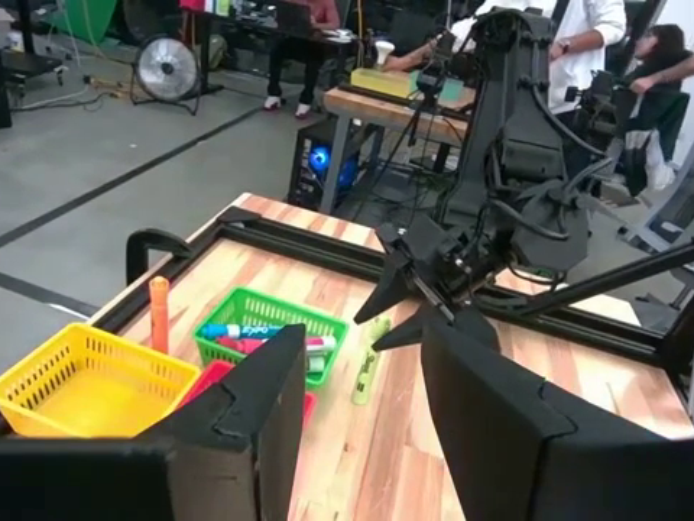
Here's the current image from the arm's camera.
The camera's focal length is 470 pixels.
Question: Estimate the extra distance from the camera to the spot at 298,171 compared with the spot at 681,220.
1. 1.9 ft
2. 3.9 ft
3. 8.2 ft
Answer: 1.

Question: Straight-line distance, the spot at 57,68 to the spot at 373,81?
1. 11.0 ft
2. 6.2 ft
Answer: 1.

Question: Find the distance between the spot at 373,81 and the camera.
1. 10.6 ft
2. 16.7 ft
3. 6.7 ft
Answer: 3.

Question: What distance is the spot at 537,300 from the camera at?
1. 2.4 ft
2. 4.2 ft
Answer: 1.

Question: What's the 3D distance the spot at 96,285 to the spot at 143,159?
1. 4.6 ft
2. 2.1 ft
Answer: 1.

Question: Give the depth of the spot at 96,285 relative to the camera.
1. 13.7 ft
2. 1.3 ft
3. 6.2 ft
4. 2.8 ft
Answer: 3.

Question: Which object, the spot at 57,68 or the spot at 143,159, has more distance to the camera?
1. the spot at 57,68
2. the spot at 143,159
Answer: 1.

